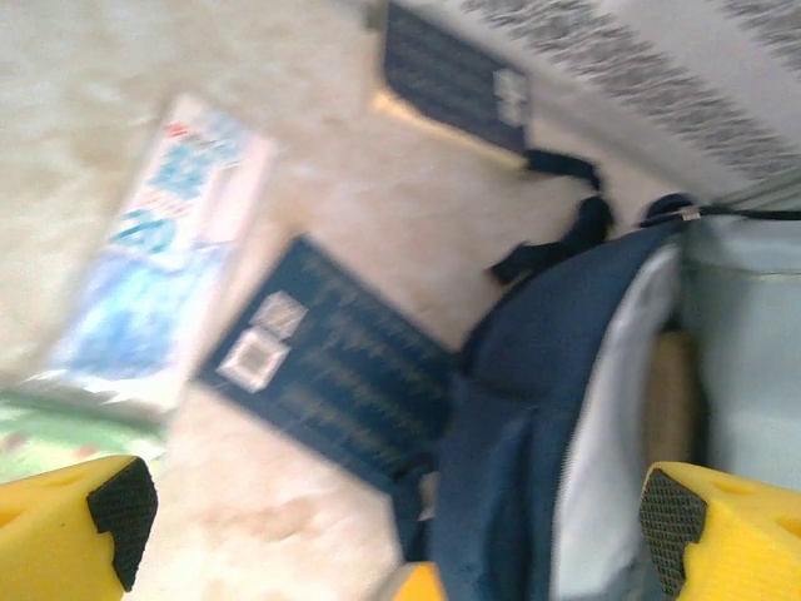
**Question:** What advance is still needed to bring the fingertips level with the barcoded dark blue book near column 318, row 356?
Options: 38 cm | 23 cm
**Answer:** 23 cm

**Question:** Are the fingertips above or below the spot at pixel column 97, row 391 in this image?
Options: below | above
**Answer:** below

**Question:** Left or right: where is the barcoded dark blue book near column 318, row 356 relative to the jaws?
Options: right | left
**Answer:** left

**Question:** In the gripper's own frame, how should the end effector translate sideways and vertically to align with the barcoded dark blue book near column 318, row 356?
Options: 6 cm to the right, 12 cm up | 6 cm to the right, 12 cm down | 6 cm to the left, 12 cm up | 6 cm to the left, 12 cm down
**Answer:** 6 cm to the left, 12 cm down

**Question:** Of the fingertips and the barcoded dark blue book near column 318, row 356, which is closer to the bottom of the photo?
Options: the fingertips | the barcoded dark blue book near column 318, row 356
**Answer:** the fingertips

